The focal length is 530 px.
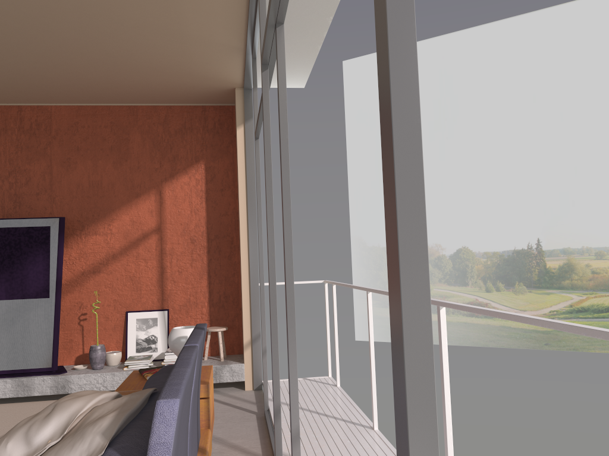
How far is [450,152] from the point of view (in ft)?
70.3

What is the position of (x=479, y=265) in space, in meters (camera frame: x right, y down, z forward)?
(6.85, 1.46, 20.71)

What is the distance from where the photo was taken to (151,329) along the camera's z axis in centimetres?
581

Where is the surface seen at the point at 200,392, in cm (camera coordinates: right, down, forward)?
(-61, 96, 306)

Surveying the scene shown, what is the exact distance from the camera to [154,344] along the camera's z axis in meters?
5.77

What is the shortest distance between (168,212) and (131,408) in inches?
168

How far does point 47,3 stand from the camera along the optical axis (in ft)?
12.0

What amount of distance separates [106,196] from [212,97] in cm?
161

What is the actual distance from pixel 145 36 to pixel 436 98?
63.0ft

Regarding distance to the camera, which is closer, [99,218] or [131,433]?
[131,433]

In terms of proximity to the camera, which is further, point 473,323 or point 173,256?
point 473,323

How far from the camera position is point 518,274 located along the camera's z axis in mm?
19923

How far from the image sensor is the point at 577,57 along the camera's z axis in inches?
752

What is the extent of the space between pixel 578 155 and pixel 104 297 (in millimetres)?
18195

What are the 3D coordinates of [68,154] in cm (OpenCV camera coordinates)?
(-262, -82, 586)

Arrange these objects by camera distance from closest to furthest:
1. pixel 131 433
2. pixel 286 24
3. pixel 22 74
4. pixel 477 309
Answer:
1. pixel 131 433
2. pixel 477 309
3. pixel 286 24
4. pixel 22 74

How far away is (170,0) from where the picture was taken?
3.69 meters

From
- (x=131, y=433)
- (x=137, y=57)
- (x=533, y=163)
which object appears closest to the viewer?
(x=131, y=433)

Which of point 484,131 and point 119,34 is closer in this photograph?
point 119,34

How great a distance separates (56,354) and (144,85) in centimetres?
286

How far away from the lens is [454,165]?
2134cm

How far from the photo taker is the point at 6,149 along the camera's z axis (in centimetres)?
578

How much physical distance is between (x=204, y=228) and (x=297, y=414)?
397 cm
